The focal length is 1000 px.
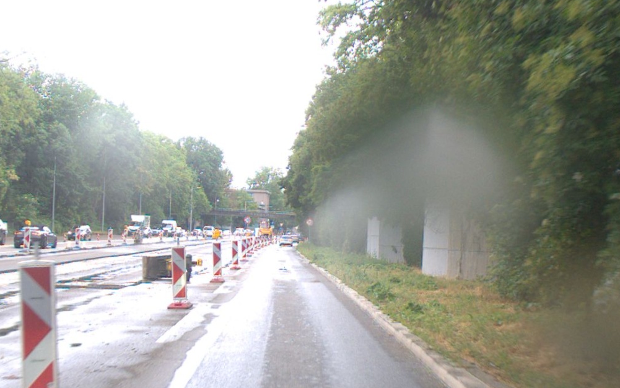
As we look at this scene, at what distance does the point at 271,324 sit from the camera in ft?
57.0

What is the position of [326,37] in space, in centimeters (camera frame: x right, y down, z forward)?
(63, -559, 3780)

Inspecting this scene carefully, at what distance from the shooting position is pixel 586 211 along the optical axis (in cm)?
1057

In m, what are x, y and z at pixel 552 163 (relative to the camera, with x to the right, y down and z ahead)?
(2.11, -0.25, 8.70)

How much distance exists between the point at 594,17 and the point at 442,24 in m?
3.07

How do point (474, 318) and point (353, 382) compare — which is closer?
point (353, 382)

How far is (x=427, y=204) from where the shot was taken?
39.5 meters

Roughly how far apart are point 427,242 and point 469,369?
94.4 feet

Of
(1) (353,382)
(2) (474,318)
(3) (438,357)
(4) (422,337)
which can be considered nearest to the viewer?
(1) (353,382)

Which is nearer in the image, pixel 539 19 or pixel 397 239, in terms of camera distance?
pixel 539 19

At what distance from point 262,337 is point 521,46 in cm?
735

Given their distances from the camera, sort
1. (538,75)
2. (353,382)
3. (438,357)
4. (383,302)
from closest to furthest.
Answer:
(538,75) → (353,382) → (438,357) → (383,302)

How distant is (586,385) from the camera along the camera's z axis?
9723mm

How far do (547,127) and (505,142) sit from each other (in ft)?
9.85

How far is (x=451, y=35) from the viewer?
10.7 metres

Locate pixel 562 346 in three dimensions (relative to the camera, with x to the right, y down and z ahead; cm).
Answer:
(304, 175, 1194)

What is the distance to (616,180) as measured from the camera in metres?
9.05

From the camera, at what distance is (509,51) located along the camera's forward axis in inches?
348

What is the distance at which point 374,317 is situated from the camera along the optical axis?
1910 centimetres

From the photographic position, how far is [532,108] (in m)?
8.81

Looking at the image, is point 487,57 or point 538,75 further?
point 487,57

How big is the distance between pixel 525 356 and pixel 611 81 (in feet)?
14.1

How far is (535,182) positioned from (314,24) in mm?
27614
